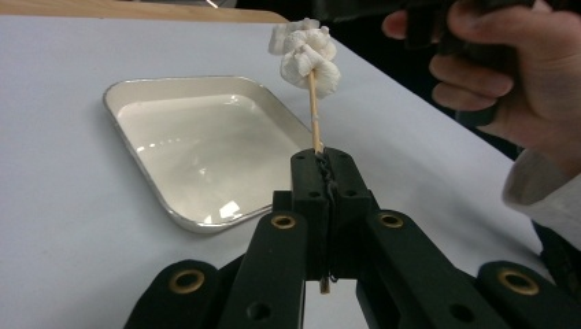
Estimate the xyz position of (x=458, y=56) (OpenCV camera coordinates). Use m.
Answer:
(0.112, -0.071, 0.195)

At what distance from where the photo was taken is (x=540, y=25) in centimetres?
15.8

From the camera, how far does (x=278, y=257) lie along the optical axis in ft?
0.201

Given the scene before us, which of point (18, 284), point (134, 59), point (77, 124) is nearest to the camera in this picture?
point (18, 284)

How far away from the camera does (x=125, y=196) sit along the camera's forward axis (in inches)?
7.17

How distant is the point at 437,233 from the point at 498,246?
0.077 metres

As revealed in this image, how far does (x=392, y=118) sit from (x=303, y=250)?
39.1 centimetres

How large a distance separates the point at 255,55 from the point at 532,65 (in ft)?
1.001

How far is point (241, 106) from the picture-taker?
0.974 ft

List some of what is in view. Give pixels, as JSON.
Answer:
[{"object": "thin wooden skewer", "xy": [314, 108]}]

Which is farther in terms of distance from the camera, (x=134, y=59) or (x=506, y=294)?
(x=134, y=59)

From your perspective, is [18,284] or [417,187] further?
[417,187]

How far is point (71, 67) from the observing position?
0.247 metres

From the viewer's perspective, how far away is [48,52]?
0.251 meters

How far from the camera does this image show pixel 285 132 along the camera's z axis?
28.6cm

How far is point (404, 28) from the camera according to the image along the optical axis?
0.650ft

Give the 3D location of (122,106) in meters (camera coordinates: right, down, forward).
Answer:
(-0.130, -0.045, 0.230)

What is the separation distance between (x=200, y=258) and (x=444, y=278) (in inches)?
5.76
